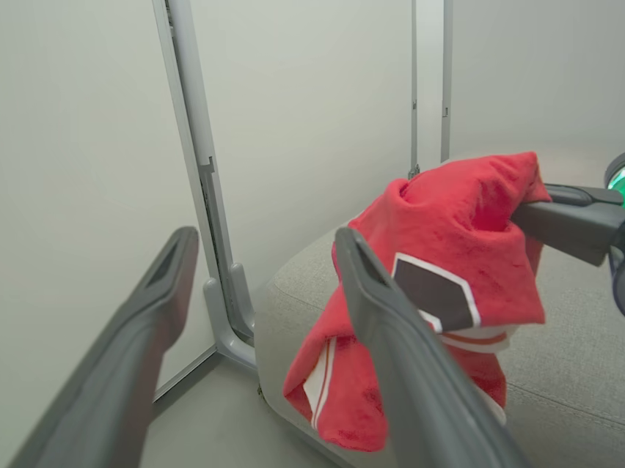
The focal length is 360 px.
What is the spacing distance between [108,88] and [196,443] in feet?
2.228

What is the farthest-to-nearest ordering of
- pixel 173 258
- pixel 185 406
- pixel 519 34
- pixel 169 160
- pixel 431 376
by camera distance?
pixel 519 34
pixel 185 406
pixel 169 160
pixel 173 258
pixel 431 376

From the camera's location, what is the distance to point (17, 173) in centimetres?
46.1

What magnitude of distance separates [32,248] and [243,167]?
448mm

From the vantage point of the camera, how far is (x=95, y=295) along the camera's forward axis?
587 millimetres

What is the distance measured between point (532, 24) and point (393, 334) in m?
1.439

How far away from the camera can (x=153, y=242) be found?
2.167 ft

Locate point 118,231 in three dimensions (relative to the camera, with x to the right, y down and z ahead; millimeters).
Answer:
(-339, -3, 601)

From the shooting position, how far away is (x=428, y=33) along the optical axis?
1325 millimetres

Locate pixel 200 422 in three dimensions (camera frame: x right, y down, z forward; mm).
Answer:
(-232, 392, 746)

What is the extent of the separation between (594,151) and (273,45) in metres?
0.995

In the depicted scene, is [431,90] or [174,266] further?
[431,90]

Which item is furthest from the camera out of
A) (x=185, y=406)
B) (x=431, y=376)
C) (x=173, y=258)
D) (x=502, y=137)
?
(x=502, y=137)

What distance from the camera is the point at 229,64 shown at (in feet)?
2.384

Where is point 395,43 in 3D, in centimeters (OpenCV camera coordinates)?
(30.3, -69.3, 129.0)

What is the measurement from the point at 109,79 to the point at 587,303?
2.370ft

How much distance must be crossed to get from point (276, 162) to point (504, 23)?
0.926m

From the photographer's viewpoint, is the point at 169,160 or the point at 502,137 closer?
the point at 169,160

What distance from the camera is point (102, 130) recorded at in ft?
1.793

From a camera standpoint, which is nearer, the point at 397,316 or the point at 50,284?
the point at 397,316

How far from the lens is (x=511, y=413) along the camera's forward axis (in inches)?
14.24

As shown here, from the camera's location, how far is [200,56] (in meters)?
0.669

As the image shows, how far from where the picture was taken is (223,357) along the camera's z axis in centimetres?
91.3
